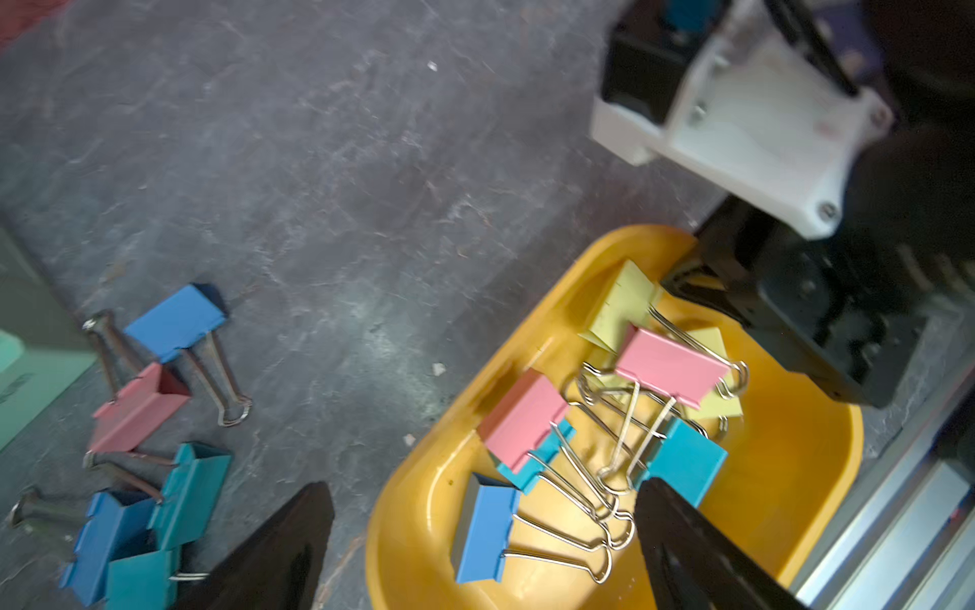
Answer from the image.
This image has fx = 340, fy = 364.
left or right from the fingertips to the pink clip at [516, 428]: right
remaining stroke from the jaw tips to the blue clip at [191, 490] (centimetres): 8
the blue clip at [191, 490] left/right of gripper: left
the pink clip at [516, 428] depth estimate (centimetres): 19
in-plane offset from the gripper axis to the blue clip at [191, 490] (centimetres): left by 18, down by 11
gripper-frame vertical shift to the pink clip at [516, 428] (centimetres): down by 6
